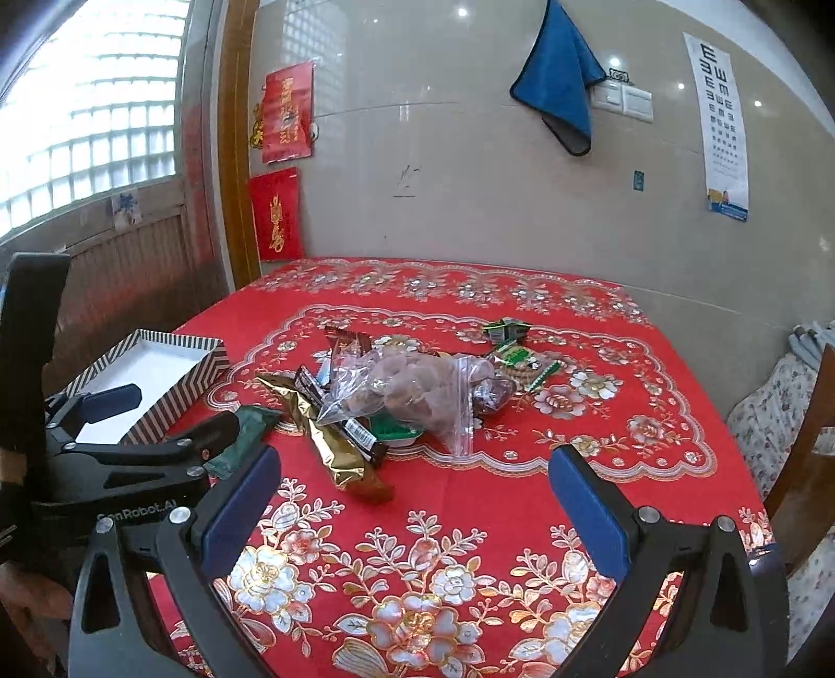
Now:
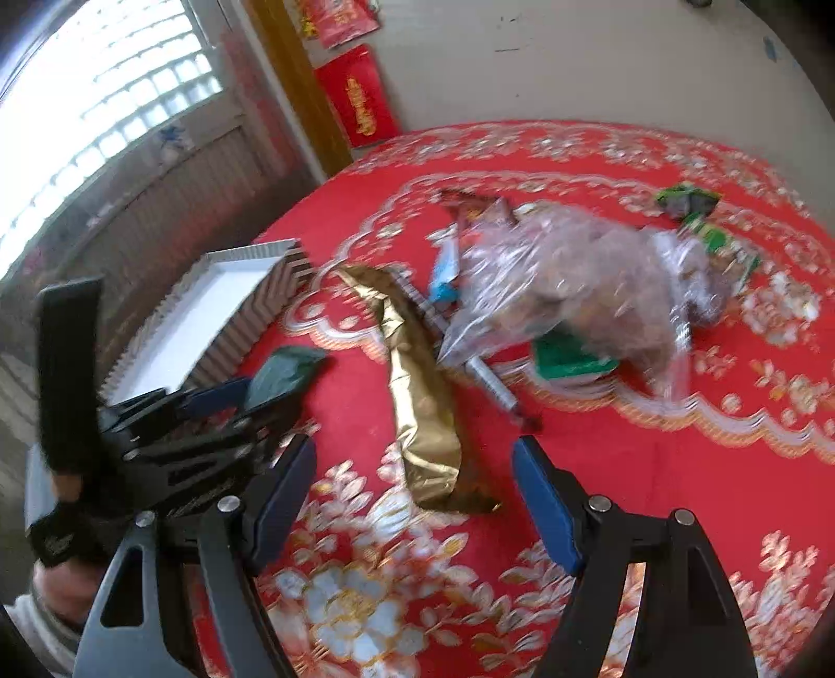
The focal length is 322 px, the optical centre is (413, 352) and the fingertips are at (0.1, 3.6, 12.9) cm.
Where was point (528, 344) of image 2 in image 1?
[368, 420]
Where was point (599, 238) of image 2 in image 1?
[414, 362]
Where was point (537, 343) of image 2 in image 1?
[373, 419]
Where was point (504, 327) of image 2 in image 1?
[351, 408]
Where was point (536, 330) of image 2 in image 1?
[369, 411]
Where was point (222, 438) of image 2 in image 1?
[163, 454]
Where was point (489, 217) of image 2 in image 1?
[351, 348]
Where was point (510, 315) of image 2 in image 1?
[355, 402]
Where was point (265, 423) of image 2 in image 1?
[204, 444]
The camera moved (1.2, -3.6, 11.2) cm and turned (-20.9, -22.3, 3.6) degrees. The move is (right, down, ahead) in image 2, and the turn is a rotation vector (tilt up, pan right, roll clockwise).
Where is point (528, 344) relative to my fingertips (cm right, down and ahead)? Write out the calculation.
In image 1: (368, 420)
Lens distortion: too large to triangulate
Estimated depth ≈ 17.1 cm
Right of the camera ≈ 6.4 cm
Down from the camera ≈ -0.4 cm
Offset = (right, down, depth) - fingertips = (6.4, -0.4, 17.1) - (0.1, 3.6, 12.9) = (6.3, -4.0, 4.2) cm
Between the fingers? no
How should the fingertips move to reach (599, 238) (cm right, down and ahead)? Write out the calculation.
In image 1: (414, 362)
Lens distortion: too large to triangulate
Estimated depth ≈ 11.2 cm
Right of the camera ≈ 7.8 cm
Down from the camera ≈ -4.7 cm
Offset = (right, down, depth) - fingertips = (7.8, -4.7, 11.2) - (0.1, 3.6, 12.9) = (7.7, -8.3, -1.7) cm
Between the fingers? no
